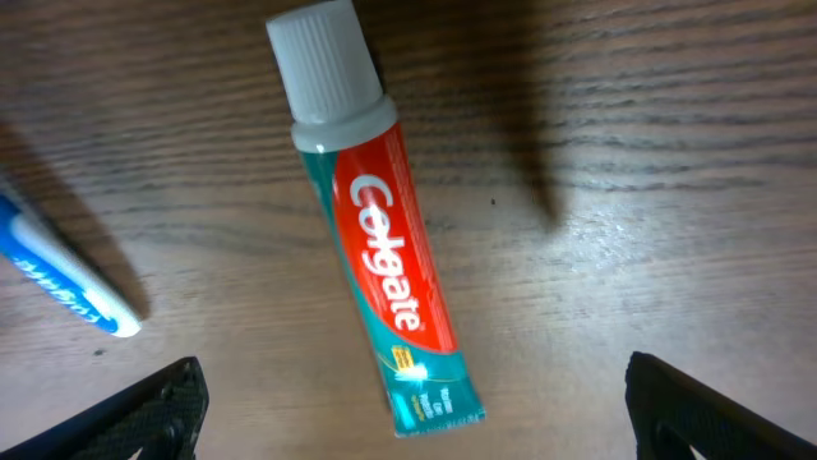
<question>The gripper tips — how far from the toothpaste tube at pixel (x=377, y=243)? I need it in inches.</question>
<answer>1.3 inches.</answer>
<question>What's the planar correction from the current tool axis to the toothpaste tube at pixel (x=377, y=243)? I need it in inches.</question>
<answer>Left by 0.2 inches; up by 1.2 inches.</answer>
